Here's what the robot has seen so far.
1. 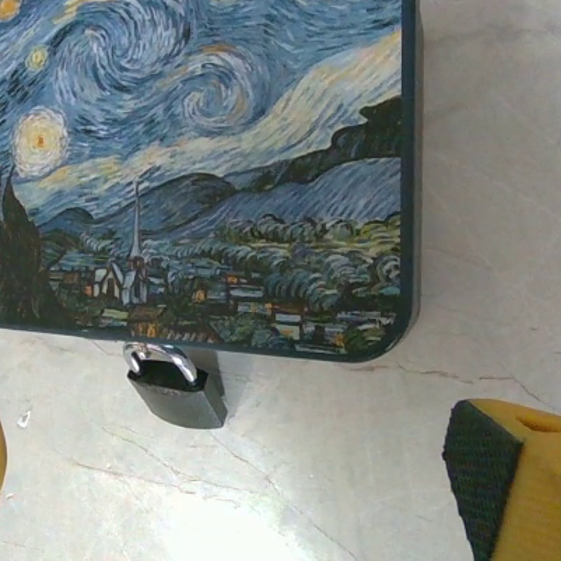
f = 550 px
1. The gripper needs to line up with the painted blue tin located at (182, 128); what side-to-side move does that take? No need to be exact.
left by 1cm
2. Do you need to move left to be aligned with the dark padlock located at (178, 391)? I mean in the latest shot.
yes
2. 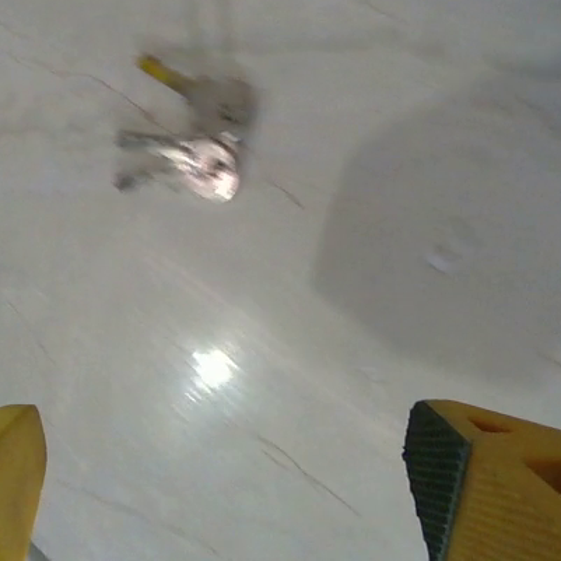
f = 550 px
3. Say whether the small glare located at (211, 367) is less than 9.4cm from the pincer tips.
yes
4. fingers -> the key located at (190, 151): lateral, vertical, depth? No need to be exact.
left by 1cm; up by 2cm; forward by 8cm
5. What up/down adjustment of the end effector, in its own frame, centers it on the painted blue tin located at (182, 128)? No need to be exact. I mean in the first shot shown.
up by 3cm
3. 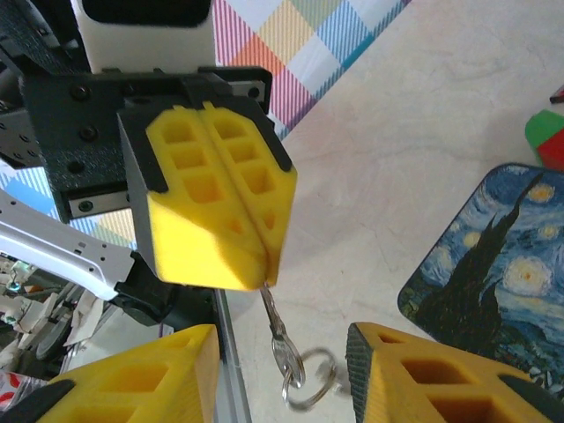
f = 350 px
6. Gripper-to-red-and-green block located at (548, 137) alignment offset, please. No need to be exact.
right by 21cm; up by 1cm
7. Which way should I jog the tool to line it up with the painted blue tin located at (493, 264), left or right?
right
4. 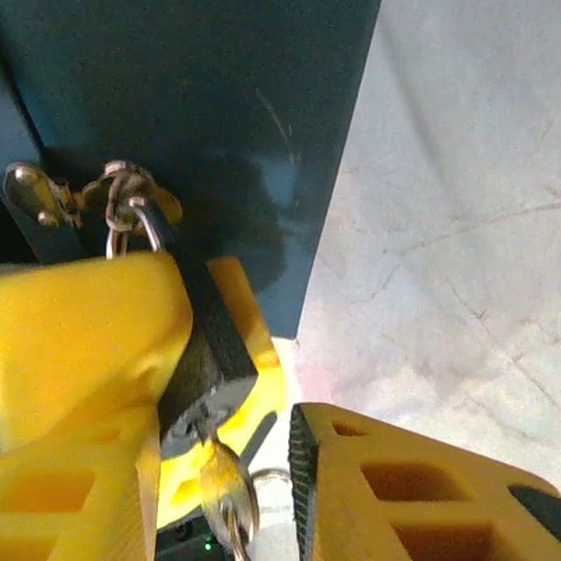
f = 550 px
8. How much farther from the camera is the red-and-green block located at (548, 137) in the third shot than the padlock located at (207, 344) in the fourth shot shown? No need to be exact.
18cm
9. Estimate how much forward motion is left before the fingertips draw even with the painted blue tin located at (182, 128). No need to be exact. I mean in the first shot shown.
about 8cm
